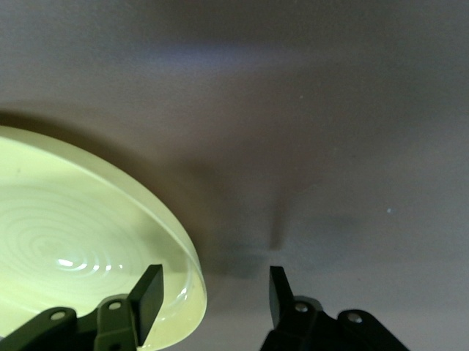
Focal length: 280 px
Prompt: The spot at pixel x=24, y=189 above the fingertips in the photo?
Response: Yes.

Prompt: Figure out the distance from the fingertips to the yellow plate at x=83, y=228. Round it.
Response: 3 in.

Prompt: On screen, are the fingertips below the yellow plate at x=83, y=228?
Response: Yes.

